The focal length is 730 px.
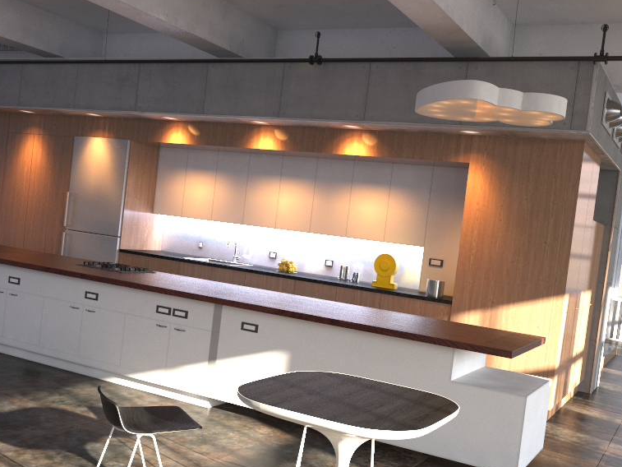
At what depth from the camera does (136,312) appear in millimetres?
6486

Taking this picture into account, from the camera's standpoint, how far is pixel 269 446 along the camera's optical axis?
208 inches

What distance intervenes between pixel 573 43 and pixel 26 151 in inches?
287

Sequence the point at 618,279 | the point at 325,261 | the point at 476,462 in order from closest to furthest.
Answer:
the point at 476,462 → the point at 325,261 → the point at 618,279

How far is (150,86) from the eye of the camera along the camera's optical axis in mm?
8643

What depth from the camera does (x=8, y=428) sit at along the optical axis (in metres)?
5.05

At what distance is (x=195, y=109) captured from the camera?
8.31m

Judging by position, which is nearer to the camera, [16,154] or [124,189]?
[124,189]

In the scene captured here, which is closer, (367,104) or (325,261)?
(367,104)

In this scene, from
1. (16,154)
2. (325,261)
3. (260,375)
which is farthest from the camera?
(16,154)

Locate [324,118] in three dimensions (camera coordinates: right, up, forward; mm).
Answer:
(144, 1174, 7505)

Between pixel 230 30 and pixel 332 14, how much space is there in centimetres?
115

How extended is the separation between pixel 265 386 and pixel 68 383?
4.00 m

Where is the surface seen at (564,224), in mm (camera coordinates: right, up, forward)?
(2380, 81, 6769)

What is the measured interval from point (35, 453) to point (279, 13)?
5.55 m

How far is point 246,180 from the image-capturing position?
9190mm

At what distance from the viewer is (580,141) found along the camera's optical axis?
6.74 m

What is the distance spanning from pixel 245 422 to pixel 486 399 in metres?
1.98

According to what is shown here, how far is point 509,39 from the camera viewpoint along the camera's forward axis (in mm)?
7614

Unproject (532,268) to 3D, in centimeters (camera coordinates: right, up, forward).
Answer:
(212, -33, 689)

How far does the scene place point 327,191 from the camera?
8632mm

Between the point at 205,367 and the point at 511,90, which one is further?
the point at 205,367

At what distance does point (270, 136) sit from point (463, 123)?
8.12 ft
